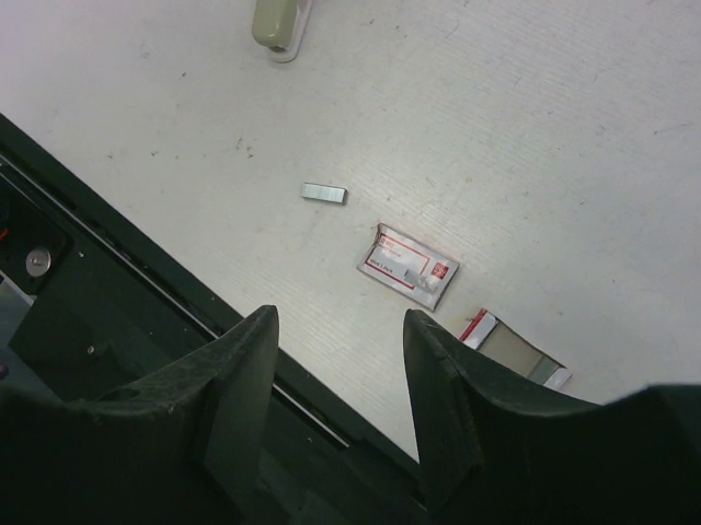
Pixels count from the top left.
Please estimate the real-world length of the red-and-white box at (398,261), taking its longest visible dimension. A rough figure will do.
6 centimeters.

